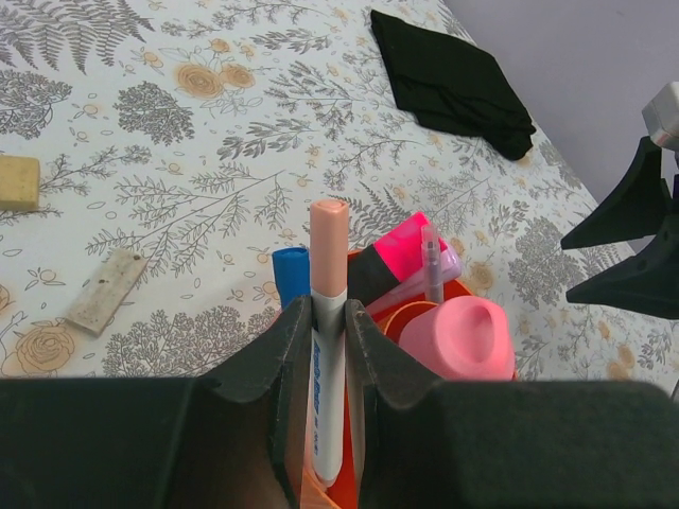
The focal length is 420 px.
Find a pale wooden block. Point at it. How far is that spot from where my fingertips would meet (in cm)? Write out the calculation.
Where the fingertips would meet: at (327, 308), depth ~ 14.9 cm
Pale wooden block: at (114, 280), depth ~ 24.9 cm
Ahead = object depth - fingertip depth = 24.9 - 14.9 = 10.0 cm
Right of the fingertips ~ -12.9 cm
Down from the fingertips ~ -0.5 cm
Straight-line distance = sqrt(ahead**2 + right**2 + down**2) = sqrt(10.0**2 + (-12.9)**2 + (-0.5)**2) = 16.3 cm
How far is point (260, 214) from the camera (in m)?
0.332
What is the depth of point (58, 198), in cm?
26.6
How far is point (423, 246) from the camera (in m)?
0.215
